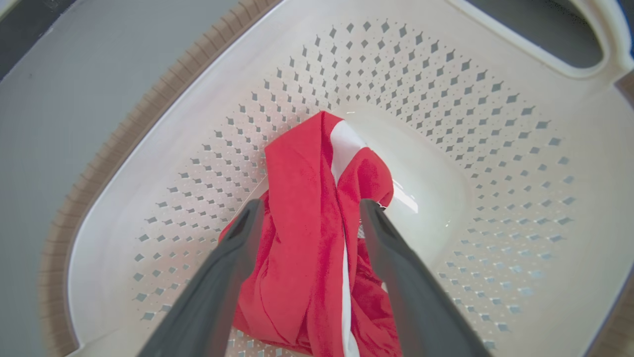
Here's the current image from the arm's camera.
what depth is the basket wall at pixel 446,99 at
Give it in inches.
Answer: 7.6 in.
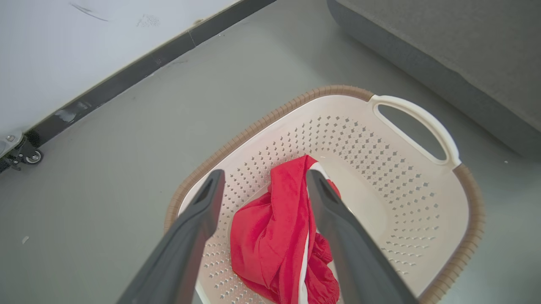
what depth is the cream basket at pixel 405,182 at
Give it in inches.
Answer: 10.8 in.
